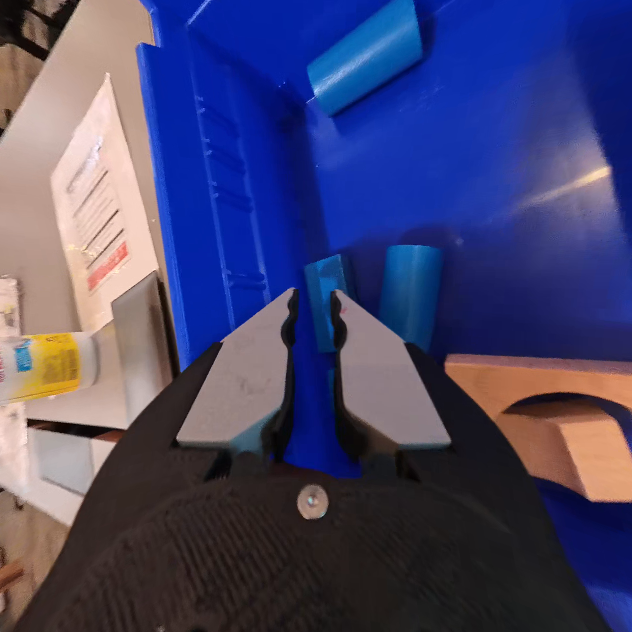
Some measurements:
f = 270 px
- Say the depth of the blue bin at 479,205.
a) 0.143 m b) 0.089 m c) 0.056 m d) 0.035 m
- a
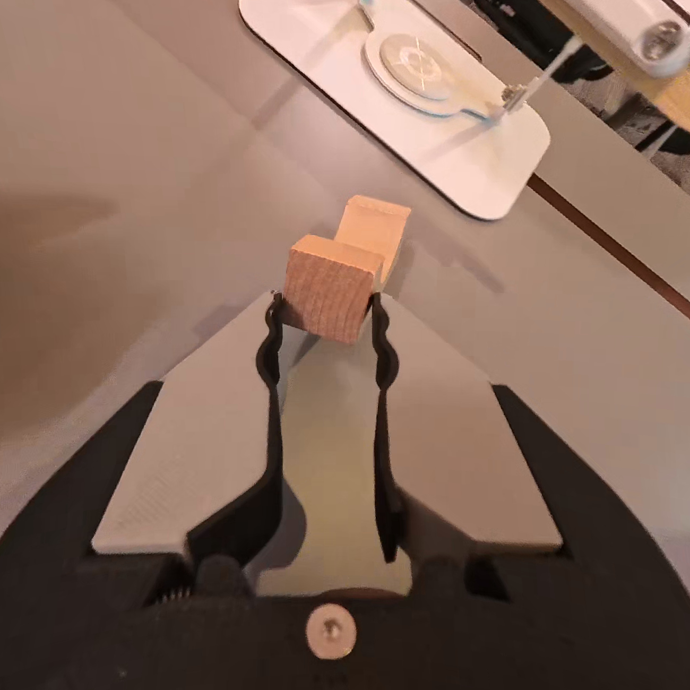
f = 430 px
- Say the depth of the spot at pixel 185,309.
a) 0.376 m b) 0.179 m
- b
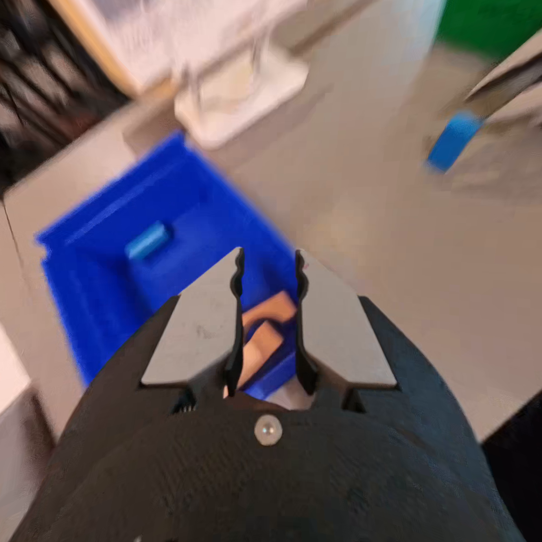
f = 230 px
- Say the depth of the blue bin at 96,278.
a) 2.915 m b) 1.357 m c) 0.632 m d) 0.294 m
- d
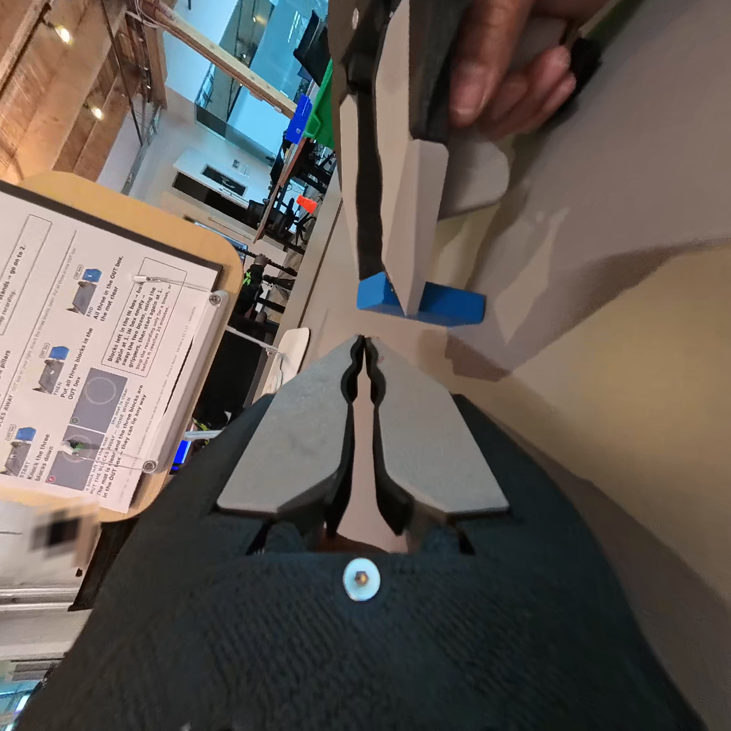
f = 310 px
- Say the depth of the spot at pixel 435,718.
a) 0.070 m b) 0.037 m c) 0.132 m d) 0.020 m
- b
